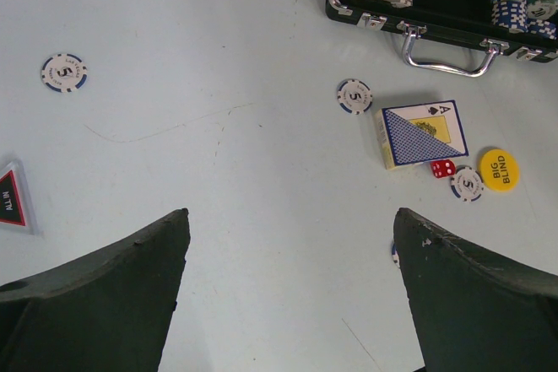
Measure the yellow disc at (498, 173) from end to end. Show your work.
Real size ≈ 5.1 cm
Endpoints: (498, 148), (498, 191)
Size in the image = 191 - 148 = 43 px
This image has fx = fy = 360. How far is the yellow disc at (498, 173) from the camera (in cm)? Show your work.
Depth = focal length * real size / size in the image = 360 * 5.1 / 43 = 42.7 cm
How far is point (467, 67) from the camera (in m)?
0.442
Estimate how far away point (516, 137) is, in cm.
43.6
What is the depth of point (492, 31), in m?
0.411
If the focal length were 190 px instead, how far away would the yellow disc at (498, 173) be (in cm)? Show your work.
Depth = focal length * real size / size in the image = 190 * 5.1 / 43 = 22.5 cm
